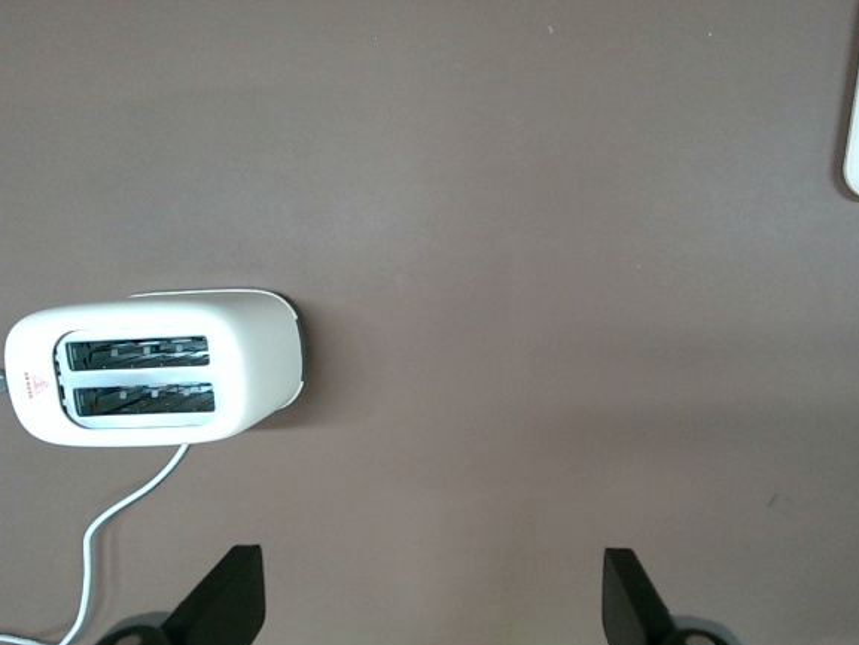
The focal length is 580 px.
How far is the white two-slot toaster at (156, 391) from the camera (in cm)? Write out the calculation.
Physical span ≈ 13.9 cm
Opposite edges: (149, 294), (160, 446)
Span in the image = √((160 − 149)² + (446 − 294)²) = 152 px
Distance from the camera = focal length × physical span ÷ span in the image = 580 × 13.9 ÷ 152 = 53.0 cm
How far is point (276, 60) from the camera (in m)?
0.604
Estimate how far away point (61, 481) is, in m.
0.694
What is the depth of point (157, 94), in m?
0.614
